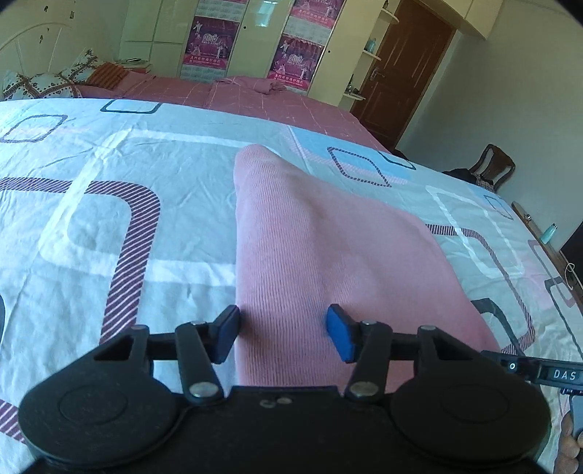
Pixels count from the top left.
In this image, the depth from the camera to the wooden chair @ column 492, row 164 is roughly 74.5in.
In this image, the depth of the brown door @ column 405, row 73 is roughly 98.3in.
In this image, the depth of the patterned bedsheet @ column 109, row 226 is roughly 8.0in.
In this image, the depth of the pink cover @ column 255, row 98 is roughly 53.0in.
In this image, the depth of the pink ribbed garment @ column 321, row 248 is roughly 7.5in.
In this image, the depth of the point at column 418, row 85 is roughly 103.5in.
